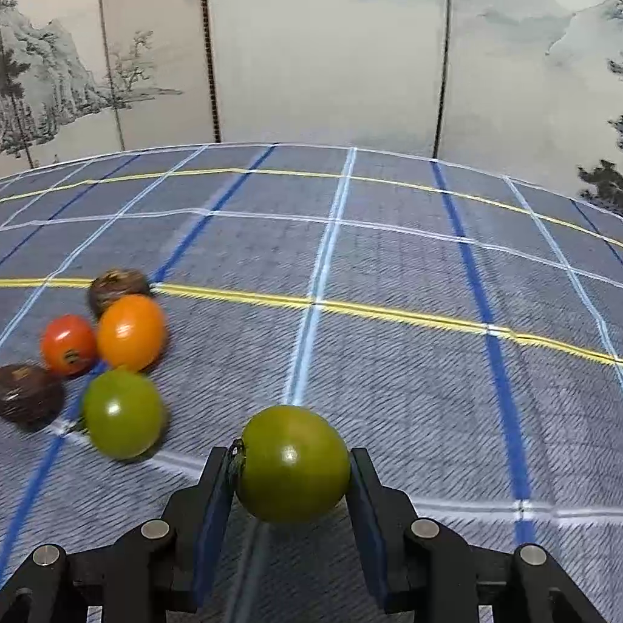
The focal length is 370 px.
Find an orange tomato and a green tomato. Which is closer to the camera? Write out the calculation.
Orange tomato: pixel (133, 323), depth ≈ 16.4 cm
Green tomato: pixel (295, 474), depth ≈ 9.8 cm
Depths: 9.8 < 16.4
Answer: green tomato
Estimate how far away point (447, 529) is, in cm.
7.3
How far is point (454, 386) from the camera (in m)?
0.17
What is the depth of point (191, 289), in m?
0.22
